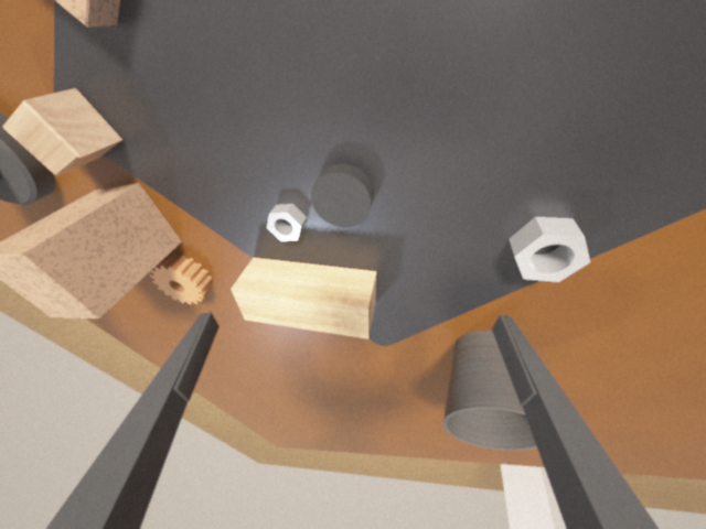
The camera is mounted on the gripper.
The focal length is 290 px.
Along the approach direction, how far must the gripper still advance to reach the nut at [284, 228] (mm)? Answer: 127
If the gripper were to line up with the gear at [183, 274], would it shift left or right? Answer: left
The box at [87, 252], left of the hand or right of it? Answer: left
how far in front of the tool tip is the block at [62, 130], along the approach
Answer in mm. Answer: 129
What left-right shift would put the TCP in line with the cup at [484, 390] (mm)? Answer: 103 to the right
